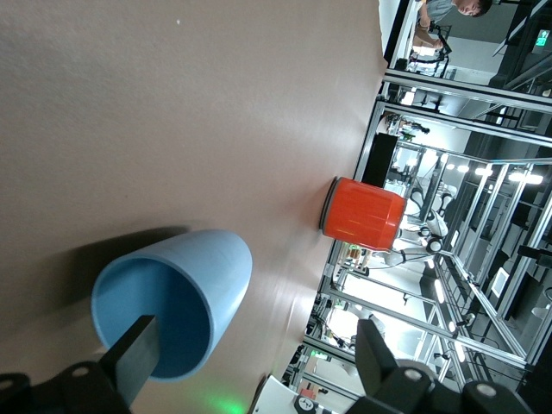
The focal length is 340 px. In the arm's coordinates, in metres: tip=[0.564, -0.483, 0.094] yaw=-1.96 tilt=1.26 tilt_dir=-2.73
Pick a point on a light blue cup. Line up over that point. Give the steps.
Light blue cup: pixel (205, 278)
Going straight down, the gripper lands at: (109, 273)
Offset right in the picture ≈ 0.021 m
Offset up in the picture ≈ -0.003 m
Picture right, in the arm's axes = (cos(yaw), sin(yaw)) = (cos(-1.96), sin(-1.96)) = (-0.379, -0.925)
Picture up, in the arm's axes = (-sin(yaw), cos(yaw)) = (0.925, -0.379)
Move = offset right · picture right + offset up · picture up = 0.021 · (-0.379, -0.925) + (-0.003) · (0.925, -0.379) = (-0.011, -0.018) m
Target = tip + move = (0.564, -0.483) + (-0.011, -0.018) = (0.553, -0.501) m
Distance to move = √((-0.011)² + (-0.018)²) = 0.021 m
Already lined up (within 0.02 m)? 0.021 ≥ 0.02, so no
